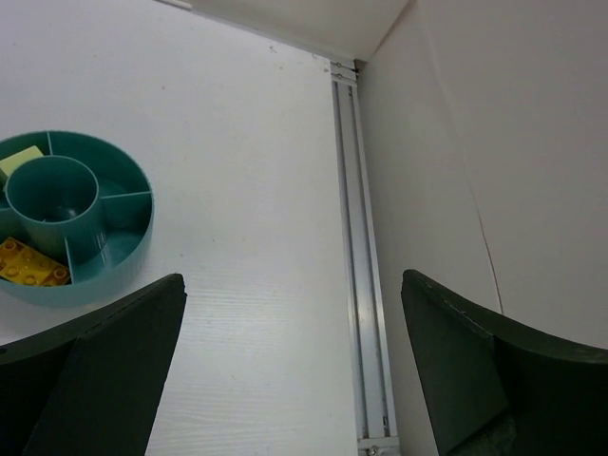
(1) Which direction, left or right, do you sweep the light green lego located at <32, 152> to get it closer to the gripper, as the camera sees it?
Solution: right
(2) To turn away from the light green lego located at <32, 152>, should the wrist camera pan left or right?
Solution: right
